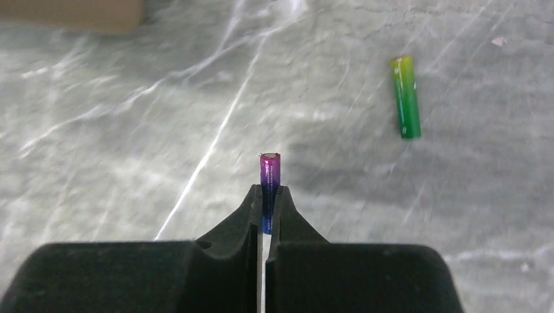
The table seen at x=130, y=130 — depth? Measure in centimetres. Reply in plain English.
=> 18.1 cm from the camera.
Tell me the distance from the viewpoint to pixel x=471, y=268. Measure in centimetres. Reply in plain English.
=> The camera is 17.6 cm from pixel x=471, y=268.
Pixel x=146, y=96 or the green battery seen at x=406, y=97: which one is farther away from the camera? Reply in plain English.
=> Pixel x=146, y=96 is the farther one.
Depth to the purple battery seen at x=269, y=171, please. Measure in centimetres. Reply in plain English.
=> 13.8 cm or so.
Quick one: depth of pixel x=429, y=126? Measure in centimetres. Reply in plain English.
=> 15.4 cm.
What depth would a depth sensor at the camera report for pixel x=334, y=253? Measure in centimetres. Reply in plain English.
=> Looks like 3.3 cm.
